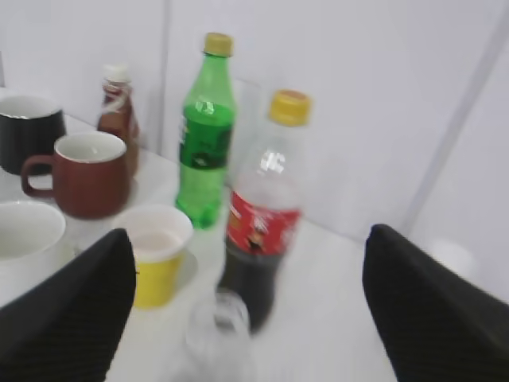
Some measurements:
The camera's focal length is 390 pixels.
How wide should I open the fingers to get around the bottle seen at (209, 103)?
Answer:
0.054 m.
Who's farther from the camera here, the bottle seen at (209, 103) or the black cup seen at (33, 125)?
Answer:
The black cup.
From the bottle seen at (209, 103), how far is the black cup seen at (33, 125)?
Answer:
0.260 m.
